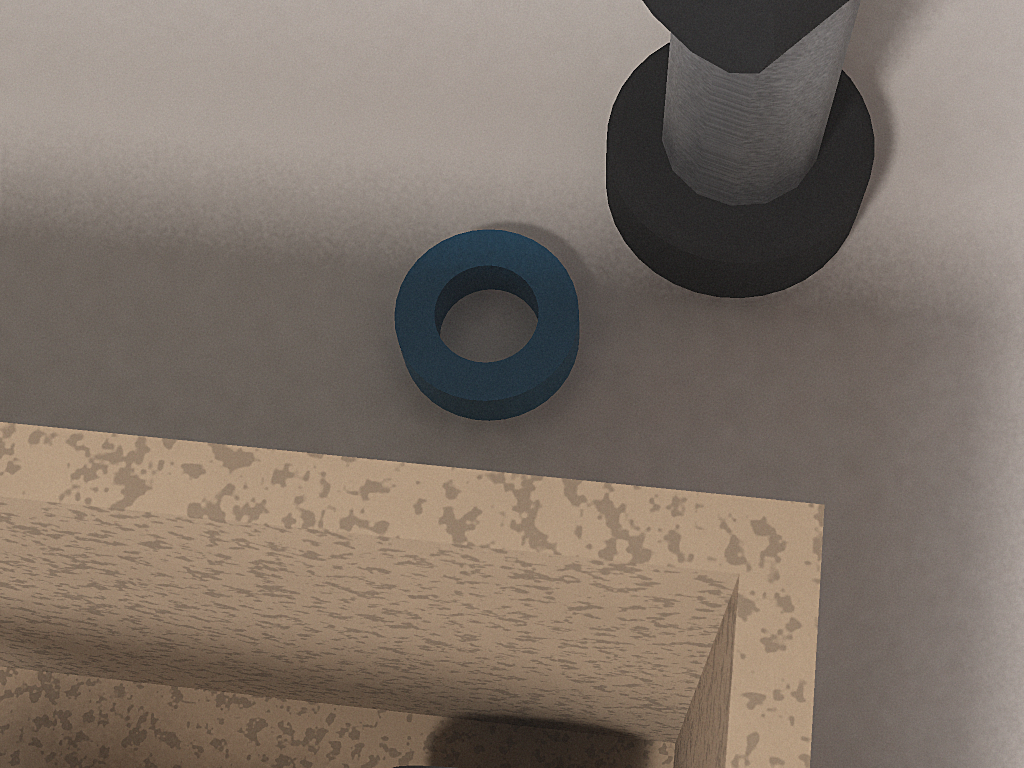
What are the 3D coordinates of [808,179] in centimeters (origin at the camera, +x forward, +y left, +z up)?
(48.3, -8.9, 6.2)

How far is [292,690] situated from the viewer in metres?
0.451

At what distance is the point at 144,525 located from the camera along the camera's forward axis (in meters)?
0.274

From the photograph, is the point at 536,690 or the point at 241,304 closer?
the point at 536,690

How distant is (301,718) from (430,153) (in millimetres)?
188

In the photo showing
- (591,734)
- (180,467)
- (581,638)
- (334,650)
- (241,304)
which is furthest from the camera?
(241,304)

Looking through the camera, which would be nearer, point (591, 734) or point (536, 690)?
point (536, 690)

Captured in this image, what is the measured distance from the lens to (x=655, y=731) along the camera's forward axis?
442 millimetres

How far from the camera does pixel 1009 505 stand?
0.482m

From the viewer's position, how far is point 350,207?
52.6cm

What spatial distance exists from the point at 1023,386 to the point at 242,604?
10.67 inches

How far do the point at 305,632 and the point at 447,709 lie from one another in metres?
0.103

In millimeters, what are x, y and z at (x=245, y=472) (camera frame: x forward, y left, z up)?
(266, 44, -15)

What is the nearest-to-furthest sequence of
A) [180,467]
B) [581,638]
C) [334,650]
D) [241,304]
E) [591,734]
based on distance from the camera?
1. [180,467]
2. [581,638]
3. [334,650]
4. [591,734]
5. [241,304]

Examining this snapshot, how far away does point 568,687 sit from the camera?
1.269 ft

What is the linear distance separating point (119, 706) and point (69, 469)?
22.3 cm

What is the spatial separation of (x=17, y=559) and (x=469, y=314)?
8.64 inches

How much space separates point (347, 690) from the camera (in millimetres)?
437

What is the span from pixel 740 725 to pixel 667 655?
0.083 meters

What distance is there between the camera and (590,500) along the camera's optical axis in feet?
0.857

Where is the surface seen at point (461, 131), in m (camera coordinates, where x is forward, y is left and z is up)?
(0.533, 0.017, 0.084)

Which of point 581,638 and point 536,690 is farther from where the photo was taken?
point 536,690

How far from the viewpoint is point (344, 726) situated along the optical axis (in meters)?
0.466
